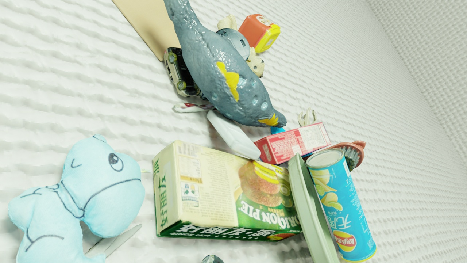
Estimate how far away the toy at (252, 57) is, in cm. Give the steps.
Opposite edges: (223, 18), (262, 77)
Actual size across the view ~ 15.8 cm
Size in pixels = sqrt((262 - 223)**2 + (77 - 18)**2) = 71 px
Focal length ~ 330 px
Distance = focal length * actual size / size in pixels = 330 * 15.8 / 71 = 73.4 cm
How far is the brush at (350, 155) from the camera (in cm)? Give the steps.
Opposite edges: (303, 157), (358, 166)
Actual size across the view ~ 11.4 cm
Size in pixels = sqrt((358 - 303)**2 + (166 - 157)**2) = 56 px
Distance = focal length * actual size / size in pixels = 330 * 11.4 / 56 = 67.2 cm
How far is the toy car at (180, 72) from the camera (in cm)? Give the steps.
Opposite edges: (168, 47), (190, 96)
Actual size across the view ~ 9.4 cm
Size in pixels = sqrt((190 - 168)**2 + (96 - 47)**2) = 54 px
Distance = focal length * actual size / size in pixels = 330 * 9.4 / 54 = 57.4 cm
